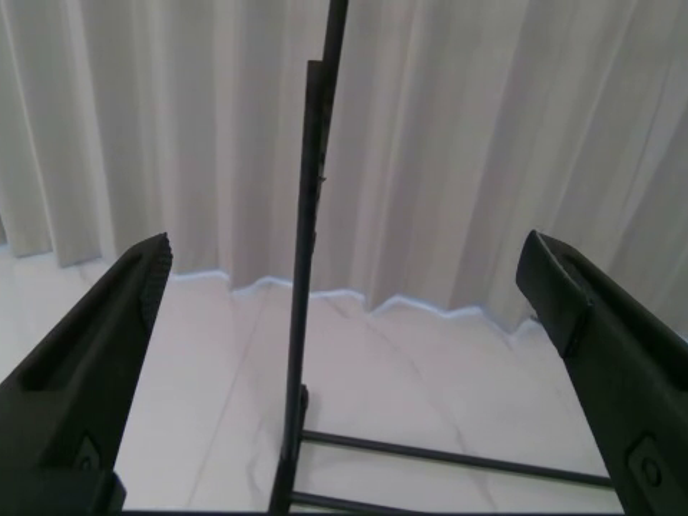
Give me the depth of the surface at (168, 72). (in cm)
111.7
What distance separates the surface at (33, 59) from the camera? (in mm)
1102
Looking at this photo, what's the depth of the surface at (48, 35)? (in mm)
1084
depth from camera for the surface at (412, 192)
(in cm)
127.8
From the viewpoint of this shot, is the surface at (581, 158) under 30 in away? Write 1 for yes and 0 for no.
0
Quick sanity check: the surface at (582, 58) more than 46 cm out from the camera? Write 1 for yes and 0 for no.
1
